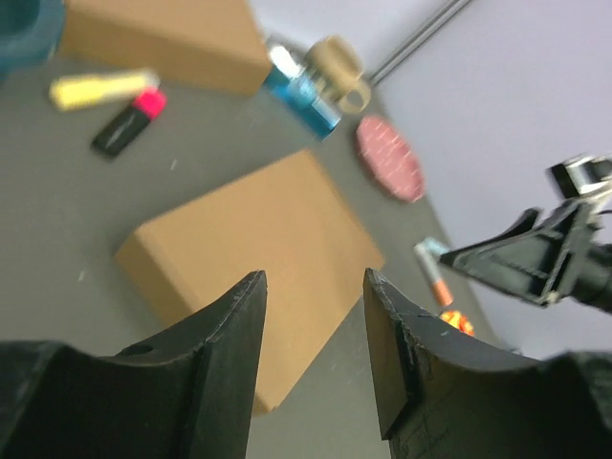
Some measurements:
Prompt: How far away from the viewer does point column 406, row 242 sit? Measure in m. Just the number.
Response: 0.678

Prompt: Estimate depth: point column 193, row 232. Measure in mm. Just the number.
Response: 318

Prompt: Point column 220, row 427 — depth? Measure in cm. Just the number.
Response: 8.1

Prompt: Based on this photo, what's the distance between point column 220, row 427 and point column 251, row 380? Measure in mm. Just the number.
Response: 37

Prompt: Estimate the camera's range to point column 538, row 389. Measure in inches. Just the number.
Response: 1.5

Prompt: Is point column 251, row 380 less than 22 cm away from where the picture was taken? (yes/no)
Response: yes

